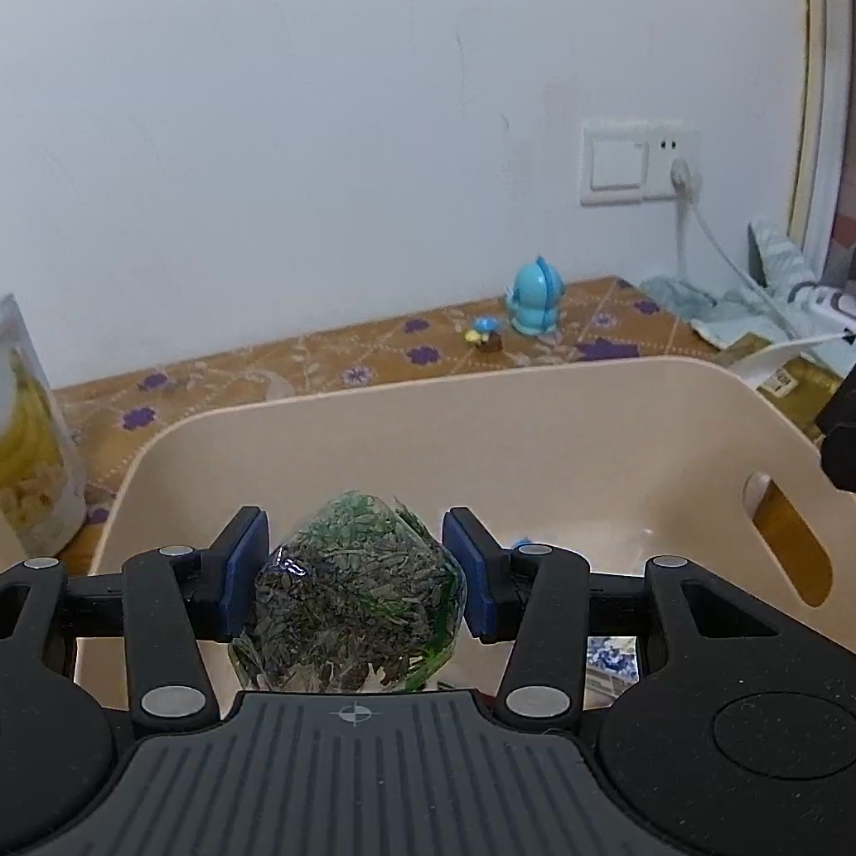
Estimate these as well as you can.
Is a small leftward camera yaw a good way to centre the banana-print snack pouch?
Yes.

In standard image pixel coordinates, would the check x(the banana-print snack pouch) < x(the slot handle) pass?
Yes.

In a per-half count of items, which half's total, left or right, does the slot handle not add to?
Left.

